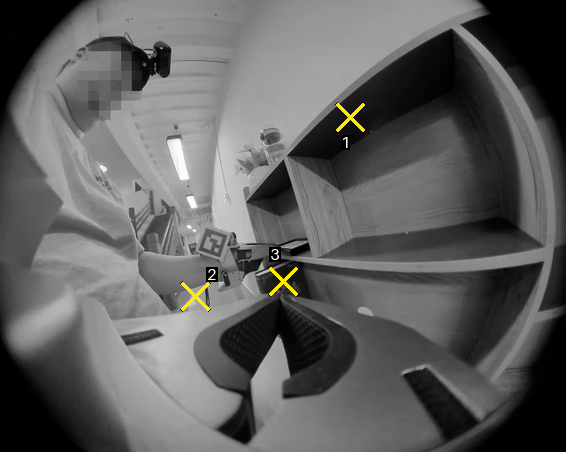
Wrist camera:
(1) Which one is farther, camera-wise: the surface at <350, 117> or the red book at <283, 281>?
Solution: the red book at <283, 281>
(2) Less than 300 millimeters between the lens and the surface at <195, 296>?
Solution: no
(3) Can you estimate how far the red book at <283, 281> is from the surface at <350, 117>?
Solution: 479 millimeters
